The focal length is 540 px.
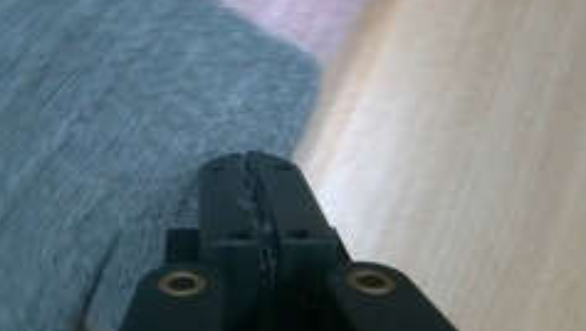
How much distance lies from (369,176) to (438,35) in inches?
1.61

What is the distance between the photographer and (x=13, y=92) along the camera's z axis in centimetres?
9.0

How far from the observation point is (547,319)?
13.3 cm

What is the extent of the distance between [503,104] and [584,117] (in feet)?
0.077

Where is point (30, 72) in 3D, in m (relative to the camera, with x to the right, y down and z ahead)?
(-0.047, -0.017, 0.092)

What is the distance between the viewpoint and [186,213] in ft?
0.318

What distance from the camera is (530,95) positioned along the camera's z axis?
145mm

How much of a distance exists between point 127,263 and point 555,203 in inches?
4.12

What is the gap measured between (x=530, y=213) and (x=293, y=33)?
0.071 meters

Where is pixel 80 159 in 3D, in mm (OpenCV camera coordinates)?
(-38, -1, 92)

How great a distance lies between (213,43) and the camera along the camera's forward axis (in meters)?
0.119

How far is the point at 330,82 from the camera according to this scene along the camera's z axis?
0.128 meters

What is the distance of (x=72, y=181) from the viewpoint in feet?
0.297

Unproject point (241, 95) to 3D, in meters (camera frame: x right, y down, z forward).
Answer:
(-0.011, -0.015, 0.113)

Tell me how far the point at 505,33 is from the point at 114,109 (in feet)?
0.333

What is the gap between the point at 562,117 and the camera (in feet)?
0.482

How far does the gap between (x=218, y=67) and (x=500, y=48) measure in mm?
73

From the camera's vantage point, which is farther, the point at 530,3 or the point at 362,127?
the point at 530,3

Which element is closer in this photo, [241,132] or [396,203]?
[241,132]

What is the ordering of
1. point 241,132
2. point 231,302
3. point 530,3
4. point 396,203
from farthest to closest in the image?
1. point 530,3
2. point 396,203
3. point 241,132
4. point 231,302

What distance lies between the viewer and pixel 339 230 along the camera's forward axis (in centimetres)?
12.0

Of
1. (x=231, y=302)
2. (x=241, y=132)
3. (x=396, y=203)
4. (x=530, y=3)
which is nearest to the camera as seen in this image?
(x=231, y=302)

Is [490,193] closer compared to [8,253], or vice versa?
[8,253]
